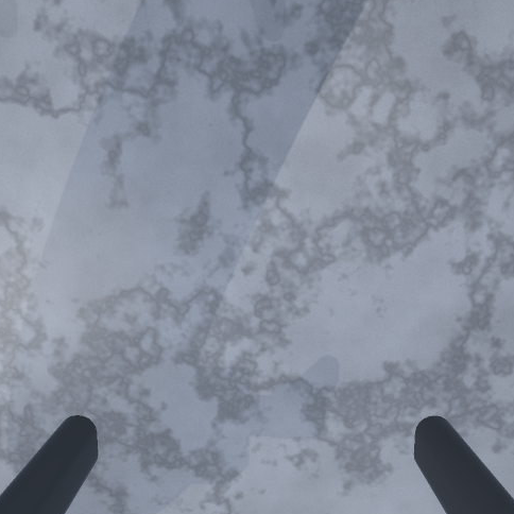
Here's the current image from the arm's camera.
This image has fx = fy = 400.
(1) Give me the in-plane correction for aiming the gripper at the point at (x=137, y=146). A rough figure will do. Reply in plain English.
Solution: The offset is 6 centimeters to the left and 10 centimeters up.
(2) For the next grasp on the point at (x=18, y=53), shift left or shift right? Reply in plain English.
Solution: Left!
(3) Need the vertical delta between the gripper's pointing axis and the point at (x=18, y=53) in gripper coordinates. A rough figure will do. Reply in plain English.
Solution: That's 14 centimeters up, gripper frame.
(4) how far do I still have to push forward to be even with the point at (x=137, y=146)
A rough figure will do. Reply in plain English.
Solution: Looks like 8 centimeters.
